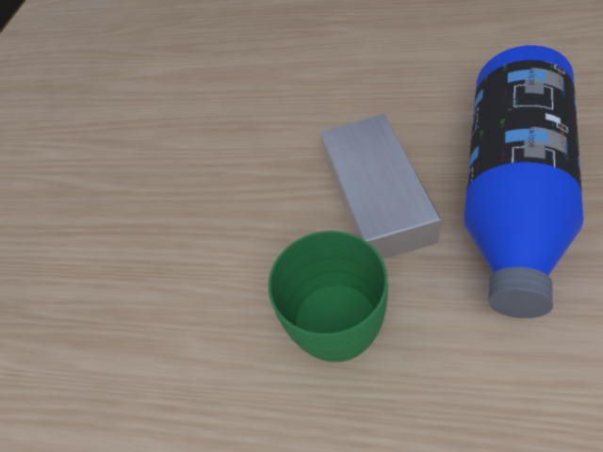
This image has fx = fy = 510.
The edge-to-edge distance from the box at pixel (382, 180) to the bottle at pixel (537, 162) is 0.013 metres.
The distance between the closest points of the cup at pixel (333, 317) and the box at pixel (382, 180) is 0.014 metres.
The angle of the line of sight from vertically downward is 37 degrees.
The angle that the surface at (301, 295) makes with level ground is 75 degrees.
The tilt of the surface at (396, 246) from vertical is 0 degrees.
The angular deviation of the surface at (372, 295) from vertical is 14 degrees.
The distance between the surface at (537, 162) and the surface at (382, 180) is 0.091 metres.
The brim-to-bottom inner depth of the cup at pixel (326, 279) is 0.048 metres.
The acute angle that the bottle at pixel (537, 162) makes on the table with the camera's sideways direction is 76 degrees.
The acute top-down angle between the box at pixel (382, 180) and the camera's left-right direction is 76 degrees.
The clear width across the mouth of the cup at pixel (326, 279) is 0.058 metres.
